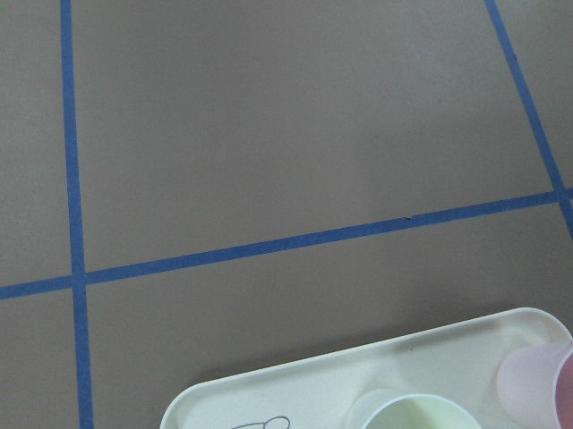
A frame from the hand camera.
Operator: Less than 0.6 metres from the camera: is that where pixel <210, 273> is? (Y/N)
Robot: Y
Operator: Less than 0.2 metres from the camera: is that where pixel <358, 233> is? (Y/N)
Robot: N
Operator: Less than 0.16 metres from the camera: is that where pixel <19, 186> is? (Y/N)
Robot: N
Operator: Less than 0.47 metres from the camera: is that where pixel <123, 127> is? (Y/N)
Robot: Y
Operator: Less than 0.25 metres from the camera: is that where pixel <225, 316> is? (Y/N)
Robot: N
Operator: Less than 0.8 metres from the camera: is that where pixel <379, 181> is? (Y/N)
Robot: Y
